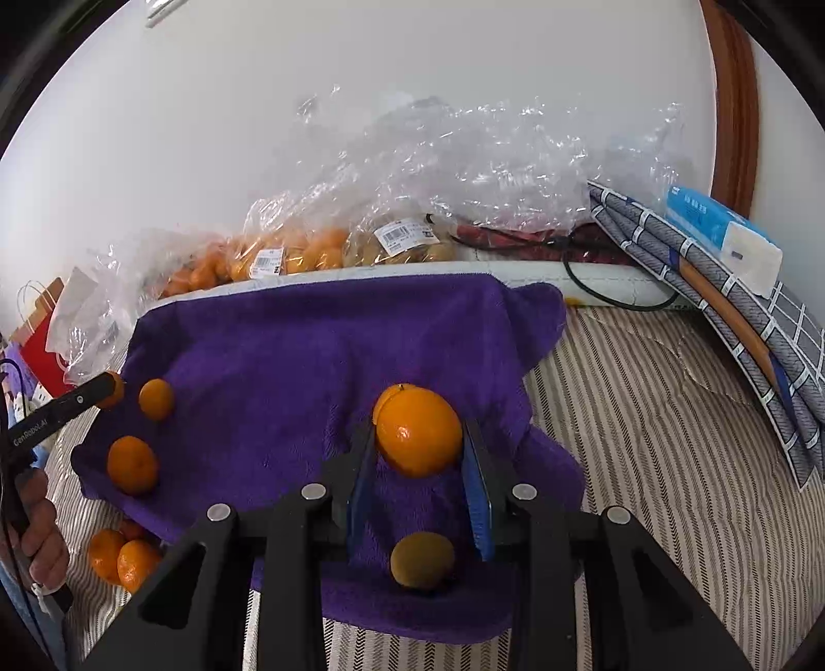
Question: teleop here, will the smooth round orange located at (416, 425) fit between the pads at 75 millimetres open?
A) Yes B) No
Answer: A) Yes

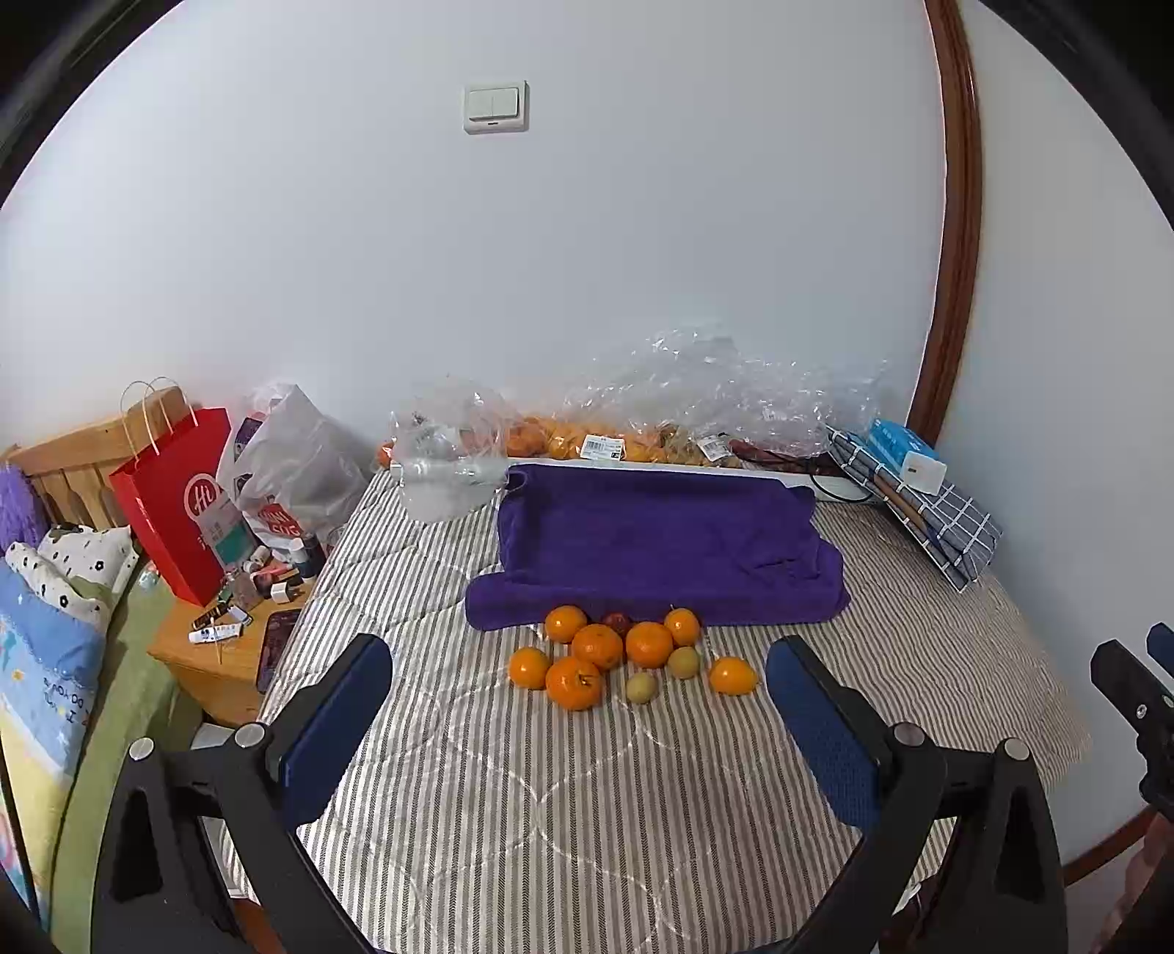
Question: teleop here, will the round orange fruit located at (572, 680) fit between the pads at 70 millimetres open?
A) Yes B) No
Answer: A) Yes

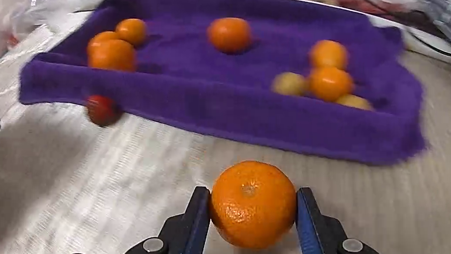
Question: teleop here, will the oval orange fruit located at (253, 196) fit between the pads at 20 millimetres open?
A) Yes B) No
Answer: B) No

